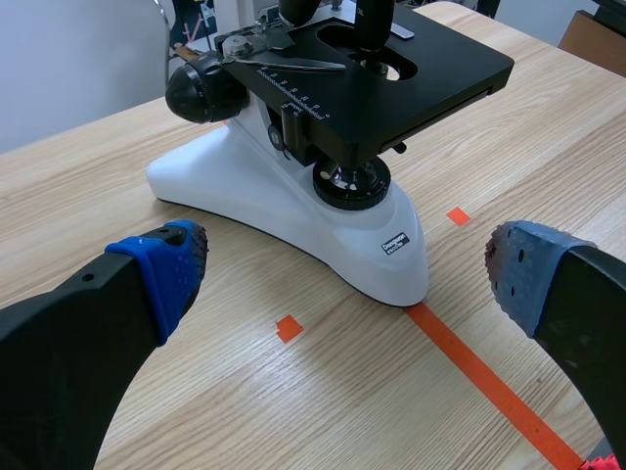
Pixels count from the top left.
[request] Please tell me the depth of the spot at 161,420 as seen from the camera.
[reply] 281 mm
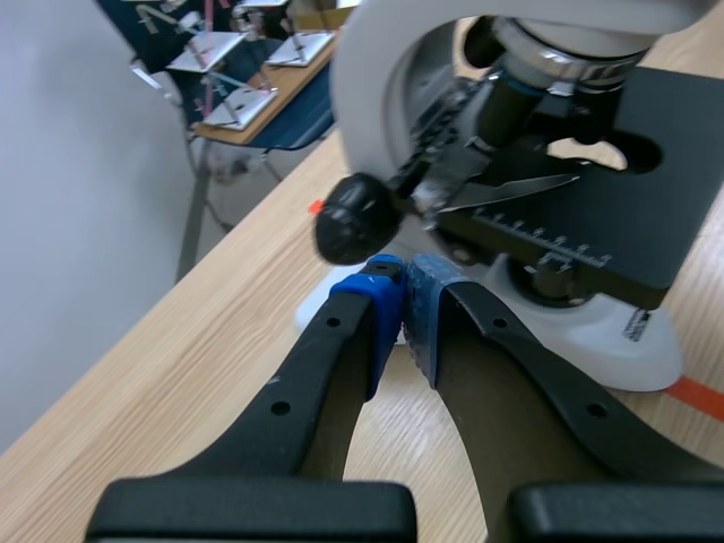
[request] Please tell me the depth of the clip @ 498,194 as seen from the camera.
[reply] 215 mm
